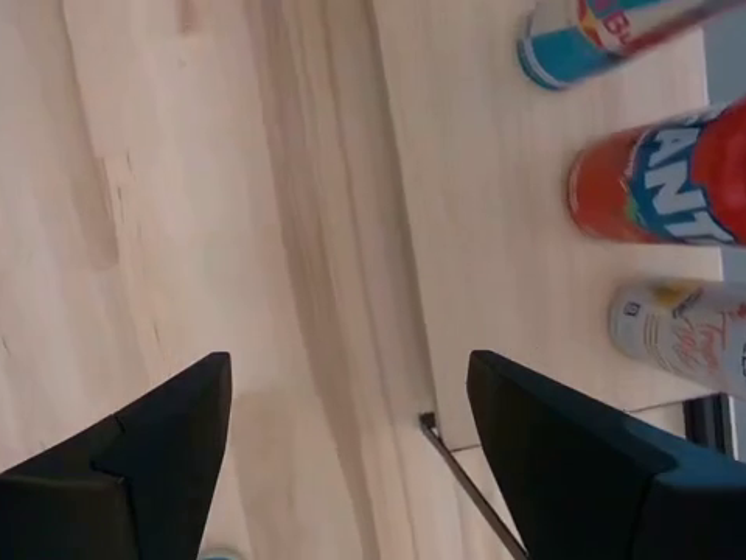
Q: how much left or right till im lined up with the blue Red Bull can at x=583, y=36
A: Right: 12.3 cm.
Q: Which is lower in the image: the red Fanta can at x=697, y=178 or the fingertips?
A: The fingertips.
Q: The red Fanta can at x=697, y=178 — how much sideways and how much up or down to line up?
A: Right: 15.1 cm / up: 2.3 cm.
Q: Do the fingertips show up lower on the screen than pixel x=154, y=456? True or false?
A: False.
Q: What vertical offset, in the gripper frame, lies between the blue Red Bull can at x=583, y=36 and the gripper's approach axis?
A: Up: 8.2 cm.
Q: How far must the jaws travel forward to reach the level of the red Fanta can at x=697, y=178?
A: ~11.6 cm.
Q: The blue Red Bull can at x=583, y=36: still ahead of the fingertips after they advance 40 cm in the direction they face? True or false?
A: False.
